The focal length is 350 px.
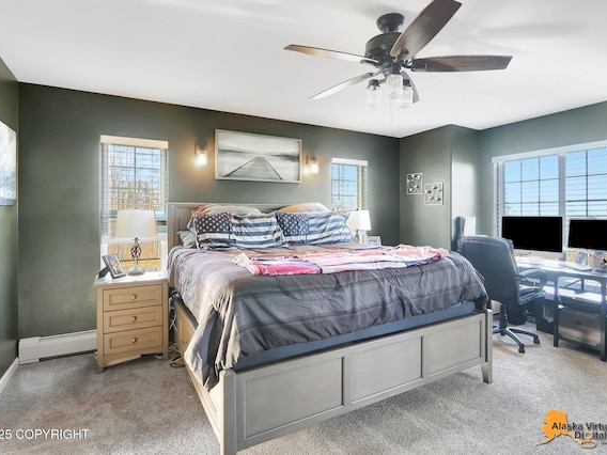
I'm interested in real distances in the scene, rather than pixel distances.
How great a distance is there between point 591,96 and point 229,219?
369cm

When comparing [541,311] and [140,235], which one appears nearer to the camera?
[140,235]

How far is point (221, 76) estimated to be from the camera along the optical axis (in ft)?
9.61

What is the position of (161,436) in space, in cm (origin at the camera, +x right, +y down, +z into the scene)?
(-79, 117, 196)

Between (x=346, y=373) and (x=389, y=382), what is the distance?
349mm

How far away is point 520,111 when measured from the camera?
149 inches

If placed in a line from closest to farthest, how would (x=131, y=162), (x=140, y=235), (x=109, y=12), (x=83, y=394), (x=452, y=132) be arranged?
1. (x=109, y=12)
2. (x=83, y=394)
3. (x=140, y=235)
4. (x=131, y=162)
5. (x=452, y=132)

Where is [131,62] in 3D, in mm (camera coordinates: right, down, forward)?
(-1302, -1255, 2677)

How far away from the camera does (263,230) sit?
10.8 ft

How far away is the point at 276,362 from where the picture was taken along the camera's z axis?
170 centimetres

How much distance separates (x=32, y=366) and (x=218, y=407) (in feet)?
7.37

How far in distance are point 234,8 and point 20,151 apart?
2419mm

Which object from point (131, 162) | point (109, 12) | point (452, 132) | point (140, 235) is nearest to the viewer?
point (109, 12)

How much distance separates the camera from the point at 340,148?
471 centimetres

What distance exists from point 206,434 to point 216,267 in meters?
0.93

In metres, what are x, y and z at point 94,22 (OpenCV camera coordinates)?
(-1.26, -1.24, 2.14)

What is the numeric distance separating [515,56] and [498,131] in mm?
2183

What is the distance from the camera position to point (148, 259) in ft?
12.1

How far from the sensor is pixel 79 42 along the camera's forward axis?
2.37 meters

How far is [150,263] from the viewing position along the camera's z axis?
3693 mm

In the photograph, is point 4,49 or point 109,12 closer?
point 109,12

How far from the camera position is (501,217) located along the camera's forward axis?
4241 mm

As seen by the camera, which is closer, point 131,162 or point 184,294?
point 184,294
